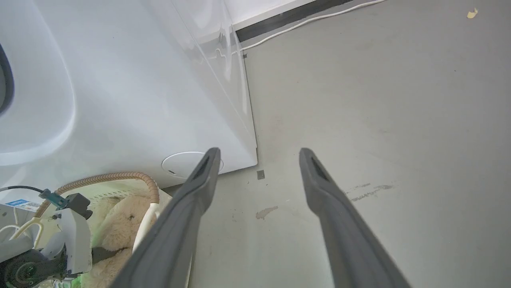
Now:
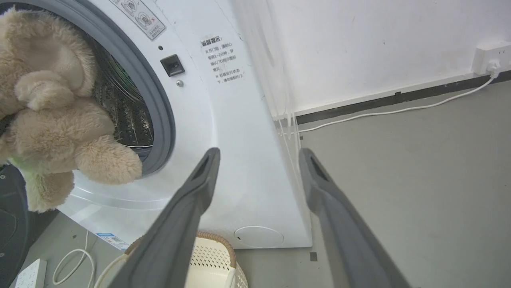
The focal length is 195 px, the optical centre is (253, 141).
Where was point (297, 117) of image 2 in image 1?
[237, 32]
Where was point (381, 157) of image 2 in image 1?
[329, 63]
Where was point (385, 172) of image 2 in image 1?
[333, 77]
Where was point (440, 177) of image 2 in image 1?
[389, 72]
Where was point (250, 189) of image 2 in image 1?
[146, 96]
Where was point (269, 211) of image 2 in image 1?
[189, 129]
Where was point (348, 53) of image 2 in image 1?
out of view
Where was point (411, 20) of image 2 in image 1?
out of view
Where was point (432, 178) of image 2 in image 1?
[382, 75]
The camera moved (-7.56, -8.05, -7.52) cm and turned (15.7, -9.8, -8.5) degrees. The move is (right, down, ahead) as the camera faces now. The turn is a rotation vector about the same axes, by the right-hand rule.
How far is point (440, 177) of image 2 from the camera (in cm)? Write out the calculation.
In image 1: (389, 72)
Lens distortion: too large to triangulate
Depth ≈ 48.9 cm
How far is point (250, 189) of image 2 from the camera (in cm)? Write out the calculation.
In image 1: (146, 96)
Lens distortion: small
Corrected for the turn = (146, 96) rotated by (-15.7, 9.8, 8.5) degrees = (192, 140)
Parallax in x = 192 − 250 = -58 px
Pixels from centre = 192 − 253 = -61 px
Depth = (focal length × move right − pixels from centre × move ahead) ÷ parallax = (195 × (-7.56) − (-61) × (-7.52)) ÷ (-58) = (-1474.2 − 458.72) ÷ (-58) = -1932.92 ÷ (-58) = 33.3 cm
